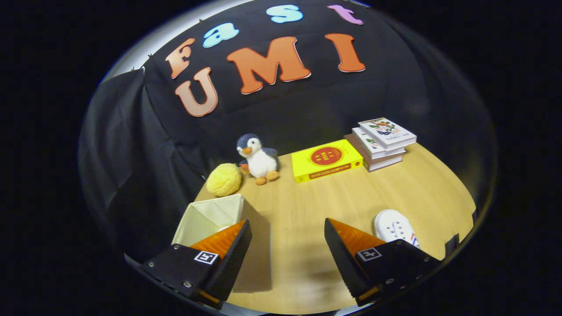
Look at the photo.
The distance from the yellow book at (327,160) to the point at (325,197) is 17 cm.
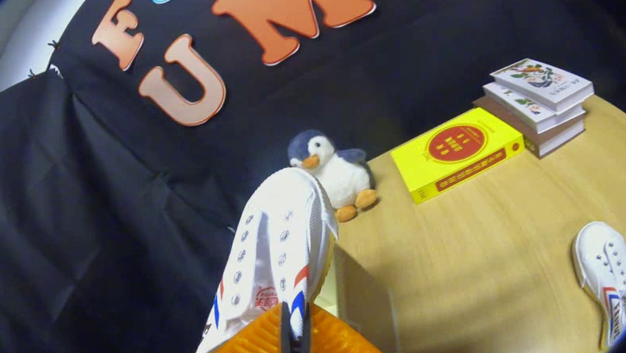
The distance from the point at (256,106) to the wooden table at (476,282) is 74 cm.
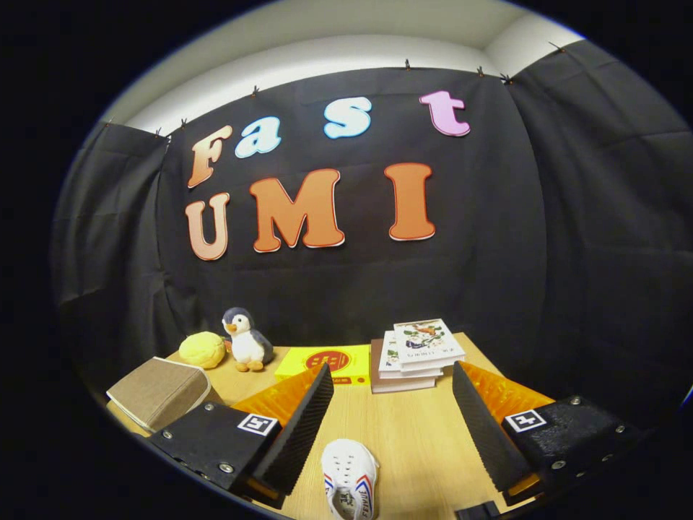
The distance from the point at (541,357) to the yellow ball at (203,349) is 127 cm.
